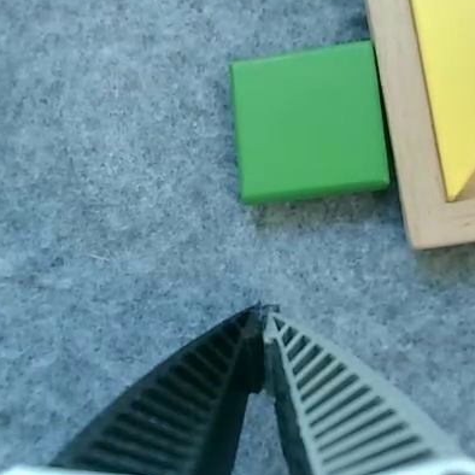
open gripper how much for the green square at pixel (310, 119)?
The true width of the green square at pixel (310, 119) is 0.034 meters.

